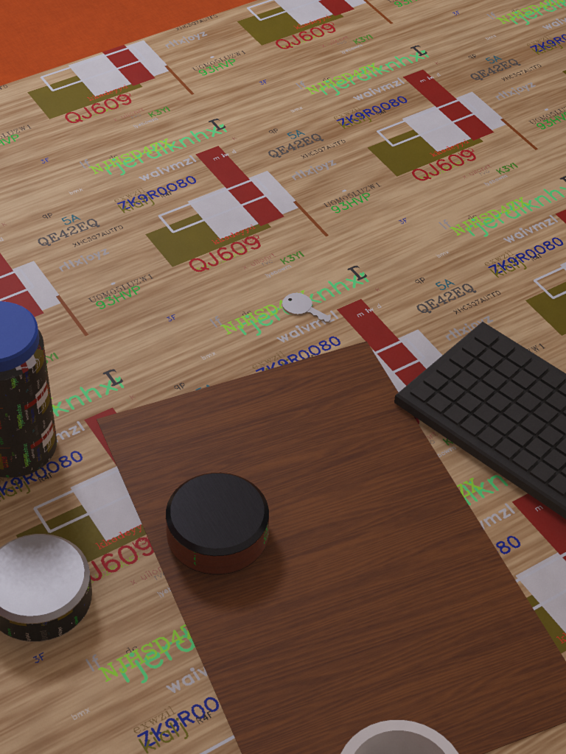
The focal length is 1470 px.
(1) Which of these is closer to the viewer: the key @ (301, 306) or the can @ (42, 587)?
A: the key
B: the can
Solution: B
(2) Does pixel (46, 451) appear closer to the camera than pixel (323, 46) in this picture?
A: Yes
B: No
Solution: A
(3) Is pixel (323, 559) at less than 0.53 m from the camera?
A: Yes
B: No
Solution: B
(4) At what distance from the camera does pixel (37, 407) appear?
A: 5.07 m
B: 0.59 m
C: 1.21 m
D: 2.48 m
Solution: C
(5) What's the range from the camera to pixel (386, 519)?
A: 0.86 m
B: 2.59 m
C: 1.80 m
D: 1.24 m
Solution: D
